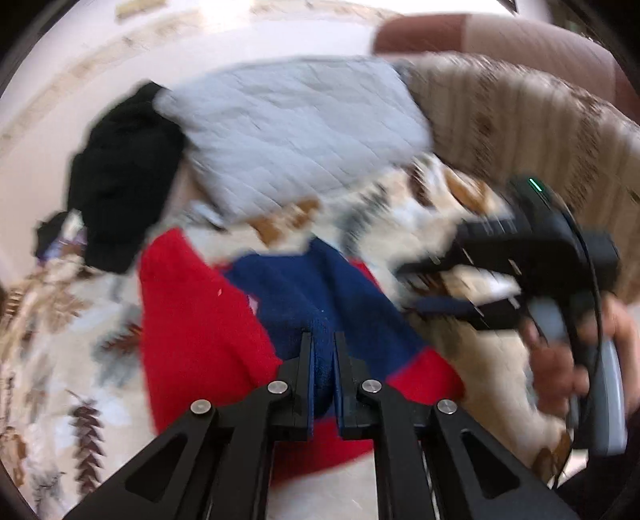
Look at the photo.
Q1. camera to the spot at pixel (287, 172) distance pls
A1. 37.7cm

Q2. I want to know how far the spot at pixel (517, 257) is from the spot at pixel (287, 172).
A2. 35.1cm

Q3. How much is the distance from the spot at pixel (482, 309) to the spot at pixel (525, 305)?
A3. 4.3cm

Q4. how far is the spot at pixel (389, 164) from the spot at pixel (422, 146) in real life
A4. 13.7cm

Q5. Assess if the spot at pixel (422, 146) is at a larger distance from the camera than the spot at pixel (482, 309). Answer yes or no.
A5. yes

Q6. what is distance of the spot at pixel (519, 222) to the camera
A6. 10.8cm

